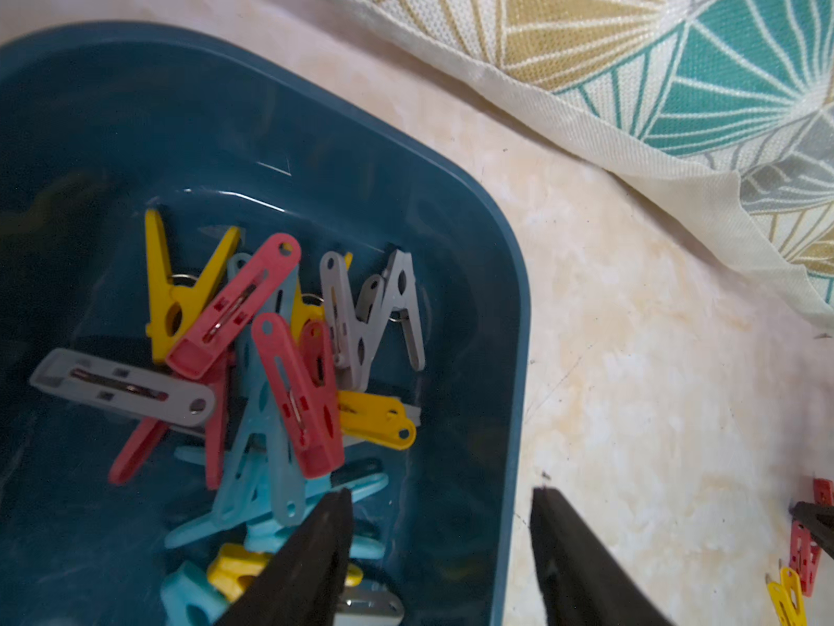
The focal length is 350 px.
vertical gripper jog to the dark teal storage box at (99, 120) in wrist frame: Up 0.088 meters
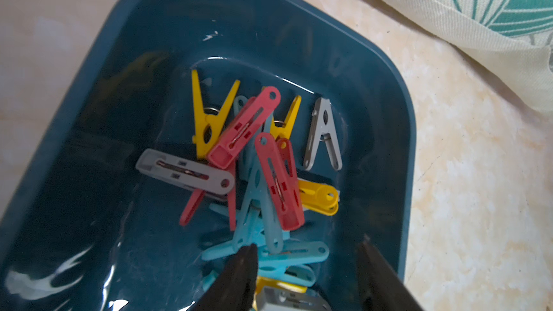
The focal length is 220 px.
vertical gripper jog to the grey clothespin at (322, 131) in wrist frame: Up 0.012 meters
